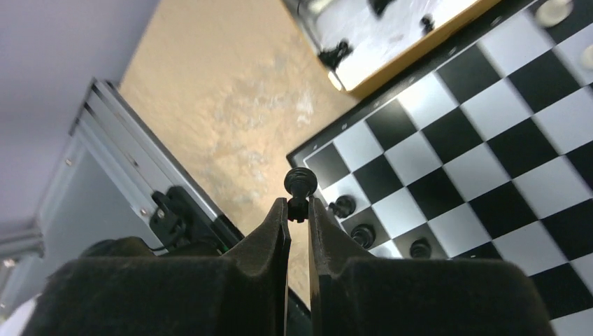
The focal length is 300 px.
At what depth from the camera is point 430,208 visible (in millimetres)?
233

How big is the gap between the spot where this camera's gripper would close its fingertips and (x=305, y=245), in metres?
0.159

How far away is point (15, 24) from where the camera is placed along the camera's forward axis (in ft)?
1.017

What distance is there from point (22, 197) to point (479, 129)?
0.600m

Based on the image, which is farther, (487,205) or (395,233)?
(395,233)

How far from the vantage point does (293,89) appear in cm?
29.1

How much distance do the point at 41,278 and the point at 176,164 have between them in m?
0.368

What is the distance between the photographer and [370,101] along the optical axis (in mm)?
246

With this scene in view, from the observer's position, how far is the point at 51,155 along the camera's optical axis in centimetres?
44.1

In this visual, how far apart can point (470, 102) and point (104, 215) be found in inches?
18.05

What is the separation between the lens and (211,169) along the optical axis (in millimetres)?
341

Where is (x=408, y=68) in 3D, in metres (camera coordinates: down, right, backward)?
(-0.080, 0.081, -0.233)

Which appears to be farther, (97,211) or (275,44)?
(97,211)

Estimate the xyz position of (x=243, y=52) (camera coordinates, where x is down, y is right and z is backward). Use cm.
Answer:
(-12.4, -6.1, -31.2)

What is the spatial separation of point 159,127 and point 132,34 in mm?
130

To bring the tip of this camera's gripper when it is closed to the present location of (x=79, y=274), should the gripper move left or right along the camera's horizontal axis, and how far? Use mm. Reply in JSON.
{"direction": "left", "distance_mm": 23}

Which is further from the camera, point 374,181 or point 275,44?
point 275,44

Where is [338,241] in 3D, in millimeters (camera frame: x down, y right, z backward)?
(20, 11, -90)

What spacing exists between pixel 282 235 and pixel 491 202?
0.185 metres

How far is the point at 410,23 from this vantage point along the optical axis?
0.242 meters

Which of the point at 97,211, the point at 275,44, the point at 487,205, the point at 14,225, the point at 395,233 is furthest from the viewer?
the point at 14,225

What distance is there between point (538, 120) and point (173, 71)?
0.354m

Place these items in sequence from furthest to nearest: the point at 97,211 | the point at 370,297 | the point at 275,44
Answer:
the point at 97,211 → the point at 275,44 → the point at 370,297

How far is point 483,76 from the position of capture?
0.212m

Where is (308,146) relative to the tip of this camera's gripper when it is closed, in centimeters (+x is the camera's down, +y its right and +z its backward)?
(-3.9, 0.7, -12.3)

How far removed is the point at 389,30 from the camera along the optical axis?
249 millimetres

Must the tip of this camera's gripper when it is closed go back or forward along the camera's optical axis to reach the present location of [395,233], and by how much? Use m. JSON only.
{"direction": "forward", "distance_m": 0.095}
